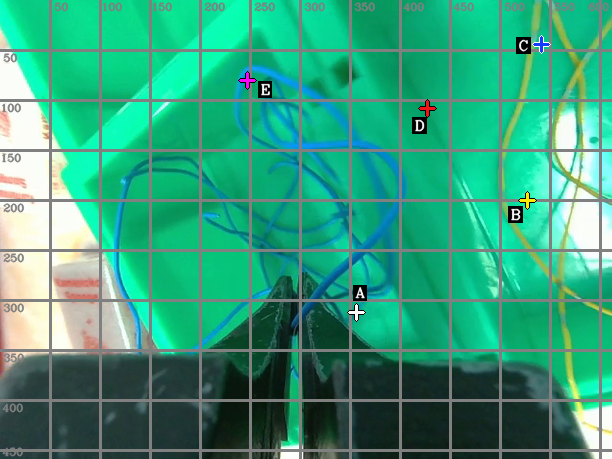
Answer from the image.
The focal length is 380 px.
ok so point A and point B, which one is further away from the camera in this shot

point A

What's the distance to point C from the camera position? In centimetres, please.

around 14.1 centimeters

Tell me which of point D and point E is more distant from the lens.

point D

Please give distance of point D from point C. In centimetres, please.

around 4.6 centimeters

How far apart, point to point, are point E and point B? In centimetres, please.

around 12.3 centimeters

